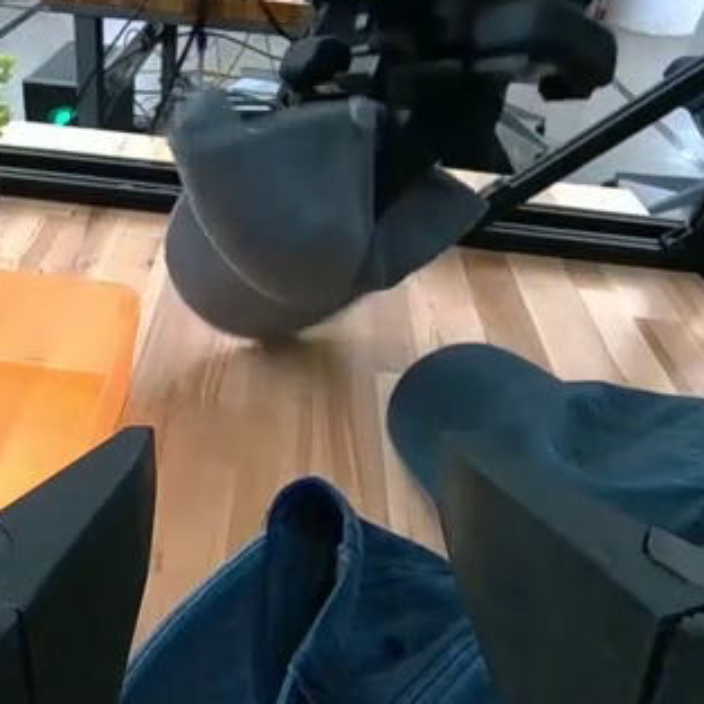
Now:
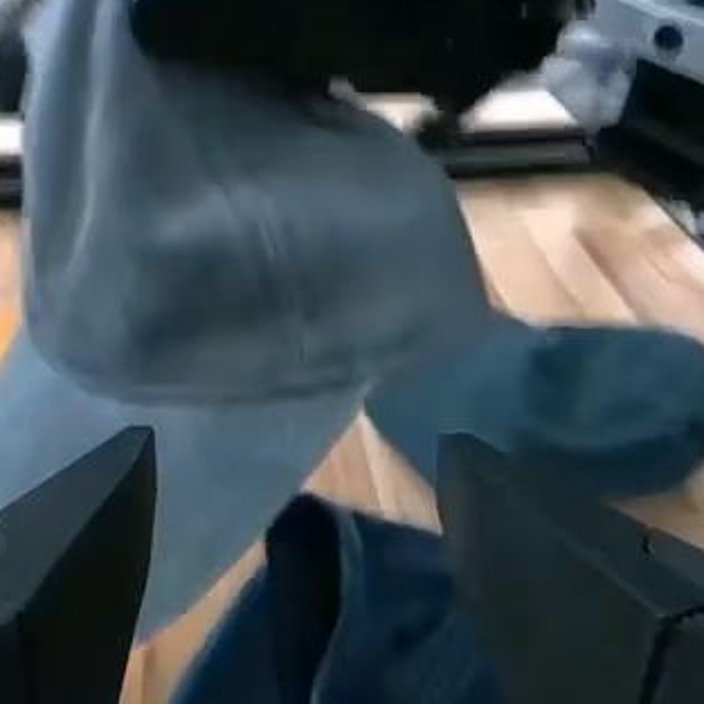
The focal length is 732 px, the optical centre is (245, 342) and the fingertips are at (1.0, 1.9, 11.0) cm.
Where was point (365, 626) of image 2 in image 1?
[355, 618]
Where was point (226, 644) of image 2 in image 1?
[206, 607]
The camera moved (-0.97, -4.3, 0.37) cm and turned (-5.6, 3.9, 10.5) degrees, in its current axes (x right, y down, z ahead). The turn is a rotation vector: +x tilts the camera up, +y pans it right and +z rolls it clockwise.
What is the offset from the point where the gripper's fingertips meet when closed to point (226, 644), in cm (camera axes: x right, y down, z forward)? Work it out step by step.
Same point in image 1: (206, 607)
Lens distortion: small
Corrected for the turn = (206, 607) rotated by (5.6, -3.9, -10.5) degrees = (199, 537)
Shift in y = 537 - 644 = -107 px
Pixels from centre = 537 - 342 = 195 px
Depth = (focal length × move down - pixels from centre × move ahead) / shift = (732 × (-4.3) - 195 × 0.37) / (-107) = (-3147.6 - 72.15) / (-107) = -3219.75 / (-107) = 30.1 cm
Right of the camera = (x - centre x) × depth / focal length = (226 - 245) × 30.1 / 732 = -0.8 cm
Down from the camera = (y - centre y) × depth / focal length = (644 - 342) × 30.1 / 732 = 12.4 cm
Offset = (right, down, depth) - fingertips = (-0.8, 12.4, 30.1) - (1.0, 1.9, 11.0) = (-1.8, 10.5, 19.1) cm
If I closed now, would that point be between the fingertips? no
